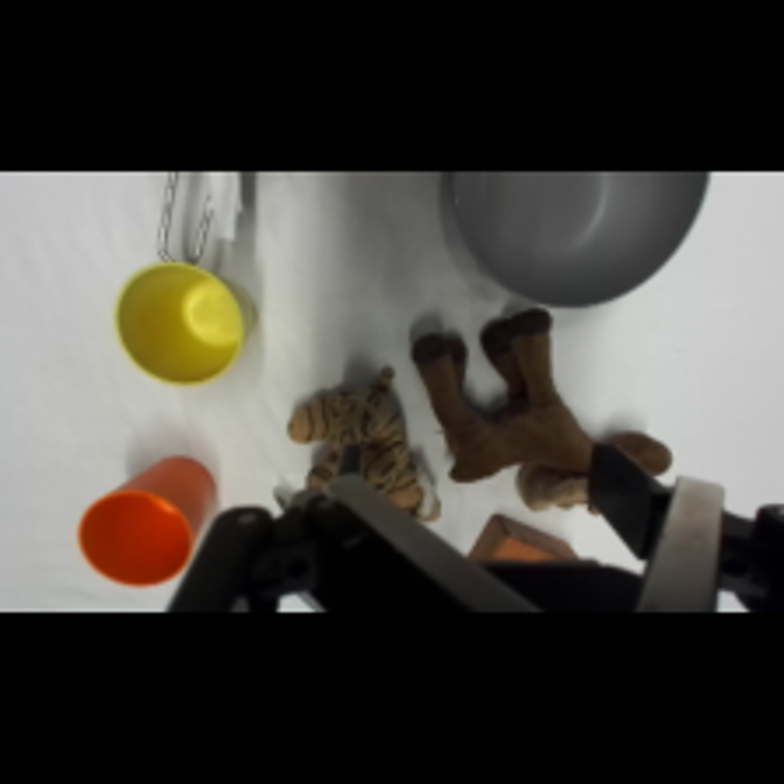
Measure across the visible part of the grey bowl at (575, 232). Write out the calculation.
Physical size ≈ 15.3 cm
Opposite edges: (463, 239), (684, 239)
Apparent size = 684 − 463 = 221 px
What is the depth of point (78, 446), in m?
0.374
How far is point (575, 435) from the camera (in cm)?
35.5
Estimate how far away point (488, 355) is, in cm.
36.4
